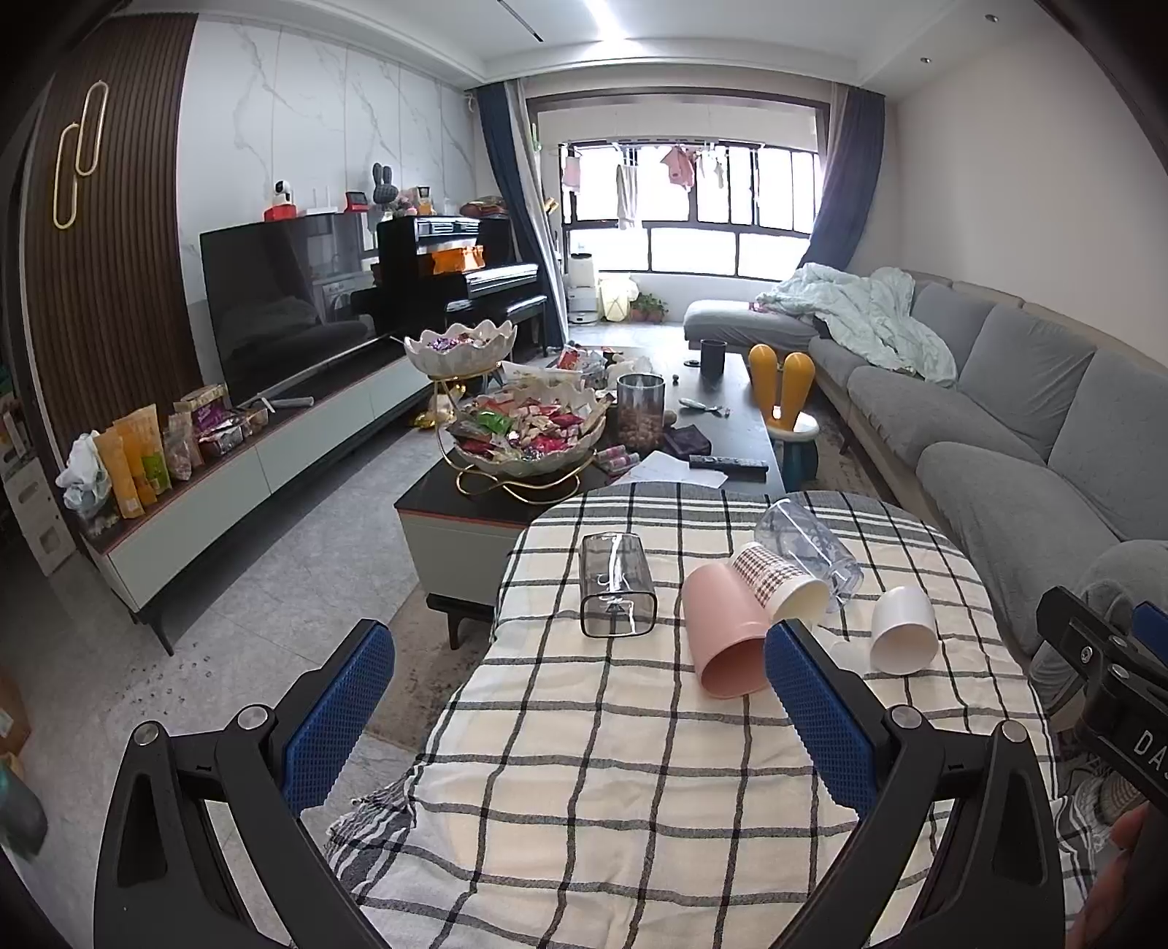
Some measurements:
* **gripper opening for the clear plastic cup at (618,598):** 7.4 centimetres
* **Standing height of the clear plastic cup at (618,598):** 1.7 centimetres
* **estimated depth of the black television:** 142.3 centimetres
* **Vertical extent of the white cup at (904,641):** 6.5 centimetres
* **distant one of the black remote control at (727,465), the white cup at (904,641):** the black remote control
